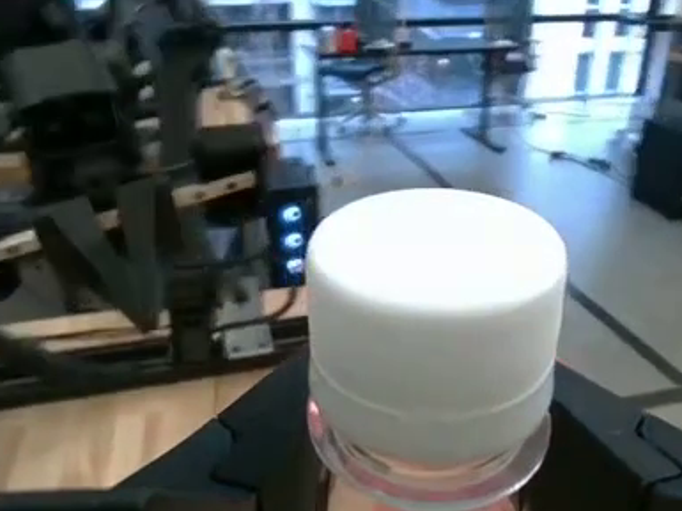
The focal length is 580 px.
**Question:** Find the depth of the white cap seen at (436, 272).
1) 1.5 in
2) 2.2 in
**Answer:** 2)

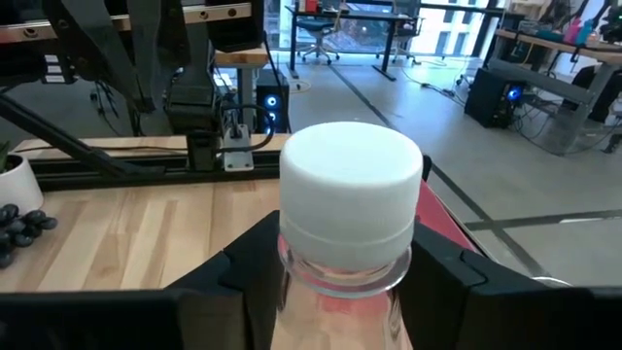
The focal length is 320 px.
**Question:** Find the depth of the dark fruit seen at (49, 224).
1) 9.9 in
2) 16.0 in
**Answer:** 2)

